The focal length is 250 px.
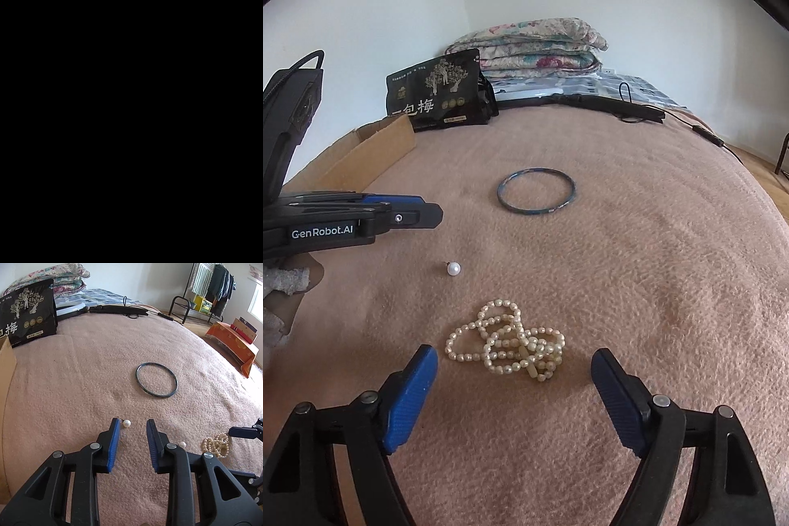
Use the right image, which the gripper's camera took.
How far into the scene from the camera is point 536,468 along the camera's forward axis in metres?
0.09

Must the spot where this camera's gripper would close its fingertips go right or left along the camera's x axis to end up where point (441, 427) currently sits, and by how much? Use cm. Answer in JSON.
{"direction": "left", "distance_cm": 3.5}

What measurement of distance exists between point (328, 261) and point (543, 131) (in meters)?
0.33

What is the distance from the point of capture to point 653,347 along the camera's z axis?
11.9cm

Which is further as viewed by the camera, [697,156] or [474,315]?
[697,156]

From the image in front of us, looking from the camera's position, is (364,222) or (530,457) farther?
(364,222)

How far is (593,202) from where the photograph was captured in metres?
0.20

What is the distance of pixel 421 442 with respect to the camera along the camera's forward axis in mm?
94

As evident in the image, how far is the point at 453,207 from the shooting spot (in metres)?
0.22

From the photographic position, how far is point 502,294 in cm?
15.1

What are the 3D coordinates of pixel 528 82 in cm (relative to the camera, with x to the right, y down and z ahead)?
(2.1, -71.4, 80.0)

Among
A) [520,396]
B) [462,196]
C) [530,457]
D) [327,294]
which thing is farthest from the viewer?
[462,196]

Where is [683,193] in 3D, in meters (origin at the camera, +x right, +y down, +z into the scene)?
(0.159, -0.072, 0.207)

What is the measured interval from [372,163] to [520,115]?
0.27 meters

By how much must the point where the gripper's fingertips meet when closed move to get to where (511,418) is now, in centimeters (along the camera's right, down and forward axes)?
(0.1, 2.8, -2.3)

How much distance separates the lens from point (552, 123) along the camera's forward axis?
36.1 cm

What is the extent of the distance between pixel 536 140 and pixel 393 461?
0.35 meters

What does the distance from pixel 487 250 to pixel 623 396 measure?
0.438 feet

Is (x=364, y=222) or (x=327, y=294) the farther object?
(x=327, y=294)

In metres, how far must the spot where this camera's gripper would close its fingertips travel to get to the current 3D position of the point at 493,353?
0.01

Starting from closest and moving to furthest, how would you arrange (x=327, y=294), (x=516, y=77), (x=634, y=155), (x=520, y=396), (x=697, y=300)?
(x=520, y=396), (x=697, y=300), (x=327, y=294), (x=634, y=155), (x=516, y=77)

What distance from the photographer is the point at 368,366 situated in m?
0.12

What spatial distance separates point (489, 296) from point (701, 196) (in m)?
0.23

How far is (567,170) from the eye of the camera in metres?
0.24

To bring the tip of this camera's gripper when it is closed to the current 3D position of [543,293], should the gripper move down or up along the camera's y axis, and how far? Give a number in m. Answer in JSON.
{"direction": "up", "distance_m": 0.028}

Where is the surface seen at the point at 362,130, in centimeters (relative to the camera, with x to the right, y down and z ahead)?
(-31.9, -27.5, 36.8)

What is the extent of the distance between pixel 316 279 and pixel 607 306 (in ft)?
0.63
